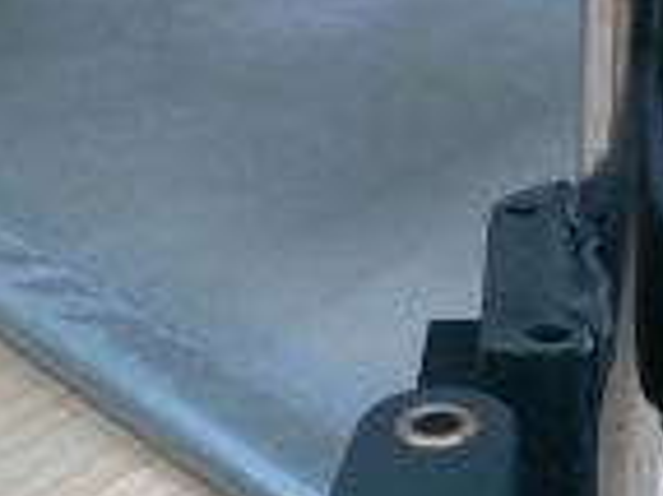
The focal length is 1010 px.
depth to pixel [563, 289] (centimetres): 8.5
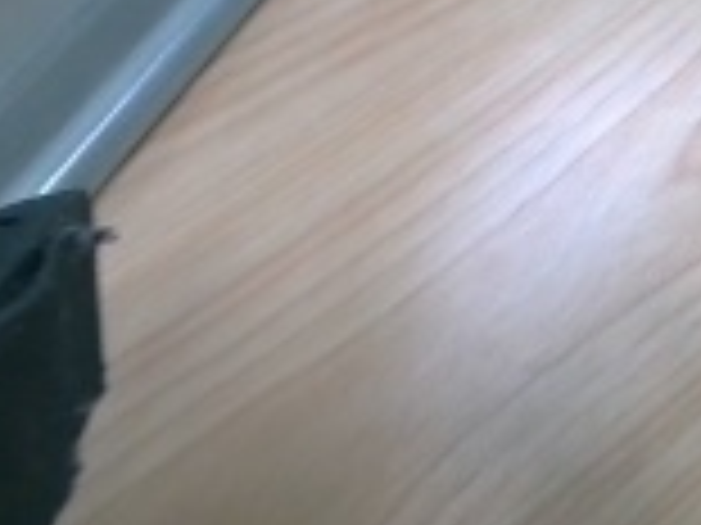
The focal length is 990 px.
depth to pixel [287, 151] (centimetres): 14.4
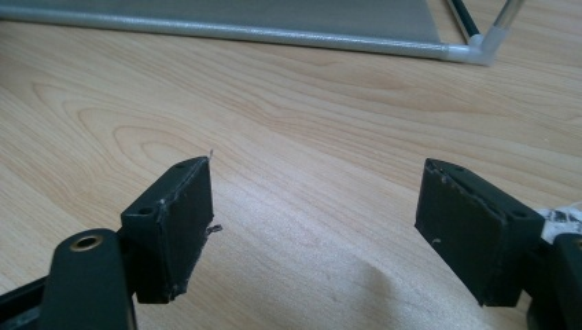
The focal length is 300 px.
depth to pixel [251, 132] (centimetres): 16.4
